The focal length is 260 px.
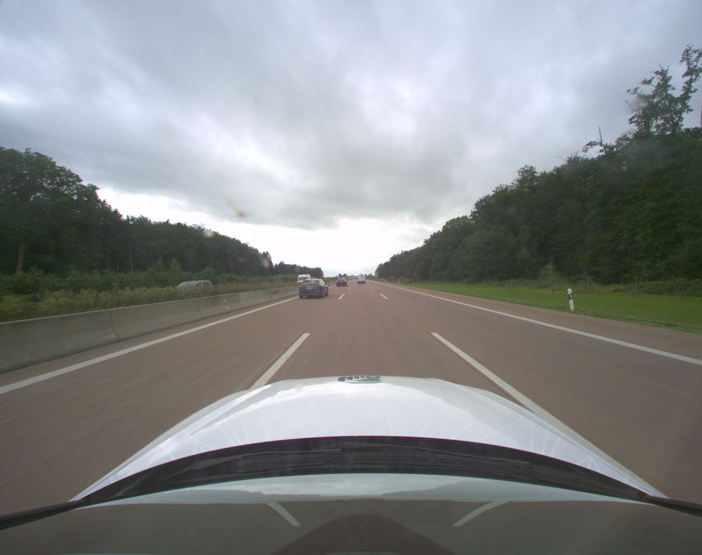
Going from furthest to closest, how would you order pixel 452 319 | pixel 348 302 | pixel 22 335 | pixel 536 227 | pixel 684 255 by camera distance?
pixel 536 227 > pixel 684 255 > pixel 348 302 > pixel 452 319 > pixel 22 335

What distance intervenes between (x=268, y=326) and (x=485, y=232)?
64877mm

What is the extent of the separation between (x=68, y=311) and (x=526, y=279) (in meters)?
64.0

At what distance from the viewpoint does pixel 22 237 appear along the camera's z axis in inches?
1992

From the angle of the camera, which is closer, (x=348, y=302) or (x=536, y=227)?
(x=348, y=302)

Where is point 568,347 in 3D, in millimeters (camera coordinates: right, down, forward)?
(4511, 1503, 5564)

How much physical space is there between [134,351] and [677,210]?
1874 inches

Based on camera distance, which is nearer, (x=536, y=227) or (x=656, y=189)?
(x=656, y=189)

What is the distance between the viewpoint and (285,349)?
5650 millimetres

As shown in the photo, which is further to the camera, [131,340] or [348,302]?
[348,302]

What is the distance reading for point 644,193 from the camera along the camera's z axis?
3243 cm

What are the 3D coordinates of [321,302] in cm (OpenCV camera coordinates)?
(-225, 167, 1708)

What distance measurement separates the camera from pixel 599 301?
19.9m

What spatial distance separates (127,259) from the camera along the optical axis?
77.0 m

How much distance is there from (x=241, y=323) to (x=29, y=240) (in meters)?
68.3

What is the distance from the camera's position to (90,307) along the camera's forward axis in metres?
6.67

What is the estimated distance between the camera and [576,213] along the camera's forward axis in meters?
50.6

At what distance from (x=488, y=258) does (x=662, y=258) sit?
28910 millimetres

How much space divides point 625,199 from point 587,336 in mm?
46122

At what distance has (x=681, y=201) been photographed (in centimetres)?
2909

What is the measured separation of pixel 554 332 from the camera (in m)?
7.04

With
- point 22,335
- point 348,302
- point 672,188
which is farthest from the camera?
point 672,188

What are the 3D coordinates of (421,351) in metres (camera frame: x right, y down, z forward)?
(1.35, 1.55, 5.44)
